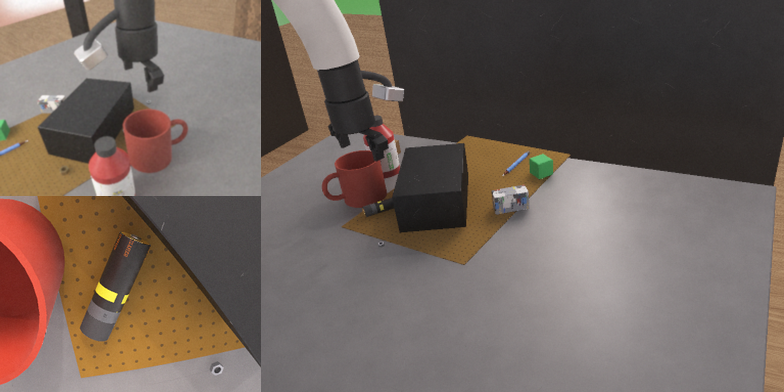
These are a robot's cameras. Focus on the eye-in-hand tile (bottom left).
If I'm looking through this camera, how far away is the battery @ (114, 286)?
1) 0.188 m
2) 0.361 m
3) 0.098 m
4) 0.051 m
1)
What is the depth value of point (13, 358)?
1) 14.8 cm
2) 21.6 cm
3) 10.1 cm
1)
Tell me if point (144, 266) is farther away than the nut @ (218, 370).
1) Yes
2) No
2)
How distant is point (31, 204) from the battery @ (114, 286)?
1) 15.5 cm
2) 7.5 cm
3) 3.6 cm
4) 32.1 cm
2)
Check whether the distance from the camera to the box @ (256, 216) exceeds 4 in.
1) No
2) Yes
2)
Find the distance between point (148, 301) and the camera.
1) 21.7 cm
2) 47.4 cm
1)
